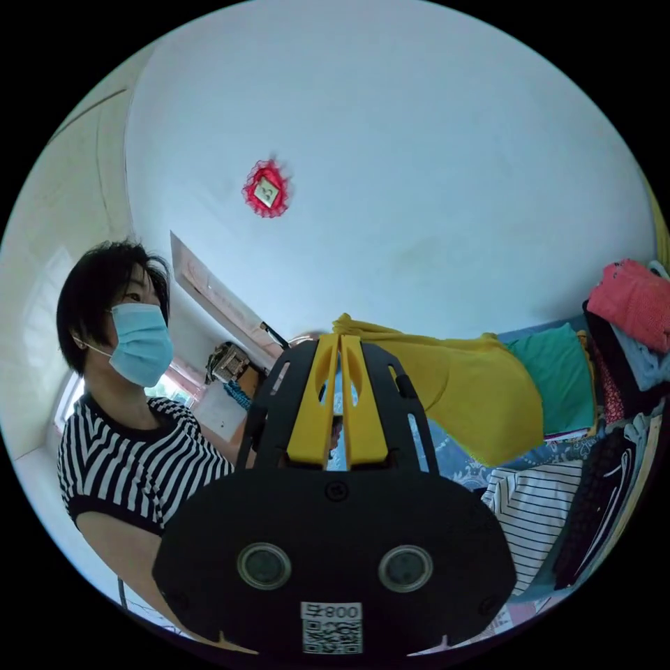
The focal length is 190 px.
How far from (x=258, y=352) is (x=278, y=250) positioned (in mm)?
2158

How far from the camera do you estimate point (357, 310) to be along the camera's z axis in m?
1.142

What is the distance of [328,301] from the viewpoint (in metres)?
1.187

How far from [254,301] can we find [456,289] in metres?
1.475

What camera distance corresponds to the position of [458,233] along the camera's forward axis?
59.8 cm

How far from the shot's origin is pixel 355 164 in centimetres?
54.6

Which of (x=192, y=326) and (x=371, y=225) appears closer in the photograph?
(x=371, y=225)

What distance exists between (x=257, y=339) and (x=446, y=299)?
2.425 m

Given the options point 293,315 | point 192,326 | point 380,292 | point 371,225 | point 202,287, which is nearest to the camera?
point 371,225

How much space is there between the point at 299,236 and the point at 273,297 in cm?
61.4

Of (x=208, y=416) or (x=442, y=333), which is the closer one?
(x=442, y=333)

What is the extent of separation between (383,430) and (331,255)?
959mm

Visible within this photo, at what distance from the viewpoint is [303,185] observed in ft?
2.203

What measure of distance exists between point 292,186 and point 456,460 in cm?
132.3

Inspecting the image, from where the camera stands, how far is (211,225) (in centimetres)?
99.9

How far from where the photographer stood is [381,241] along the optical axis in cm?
76.2

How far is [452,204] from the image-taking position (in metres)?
0.531

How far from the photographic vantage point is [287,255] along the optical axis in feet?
3.305

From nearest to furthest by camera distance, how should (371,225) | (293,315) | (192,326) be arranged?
(371,225)
(293,315)
(192,326)

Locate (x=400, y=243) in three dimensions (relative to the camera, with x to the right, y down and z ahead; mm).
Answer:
(261, -397, 734)

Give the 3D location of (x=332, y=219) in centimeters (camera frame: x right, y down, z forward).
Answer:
(-2.6, -52.2, 76.0)

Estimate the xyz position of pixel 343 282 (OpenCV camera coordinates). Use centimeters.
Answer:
(2.7, -30.4, 101.6)

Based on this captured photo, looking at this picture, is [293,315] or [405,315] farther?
[293,315]
